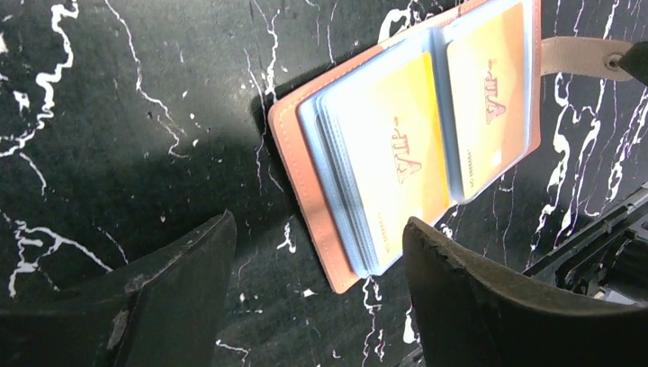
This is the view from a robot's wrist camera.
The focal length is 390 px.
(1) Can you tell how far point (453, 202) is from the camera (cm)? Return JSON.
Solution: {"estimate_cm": 20.9}
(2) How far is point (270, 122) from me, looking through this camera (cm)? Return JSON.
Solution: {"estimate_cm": 13.7}
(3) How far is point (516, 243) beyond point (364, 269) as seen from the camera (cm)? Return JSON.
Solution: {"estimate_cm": 10.5}
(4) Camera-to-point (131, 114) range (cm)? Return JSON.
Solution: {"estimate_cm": 11.9}
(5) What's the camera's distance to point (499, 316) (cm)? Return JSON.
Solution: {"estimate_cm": 7.0}
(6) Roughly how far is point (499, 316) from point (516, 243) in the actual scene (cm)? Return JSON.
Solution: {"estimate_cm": 24.7}
